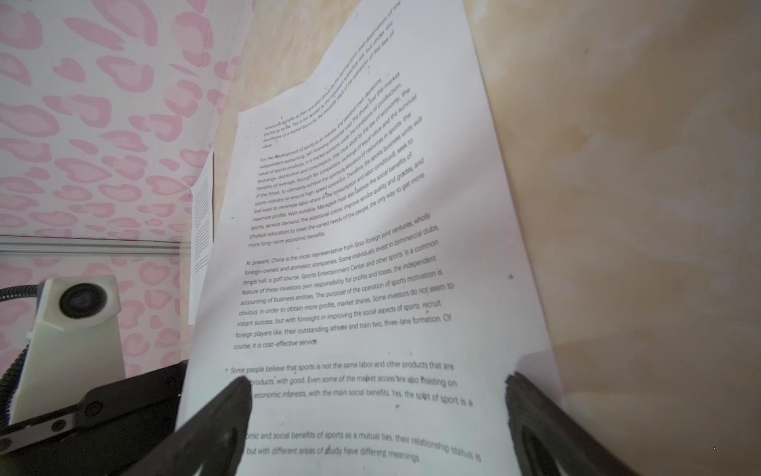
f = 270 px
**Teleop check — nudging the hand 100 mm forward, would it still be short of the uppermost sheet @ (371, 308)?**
no

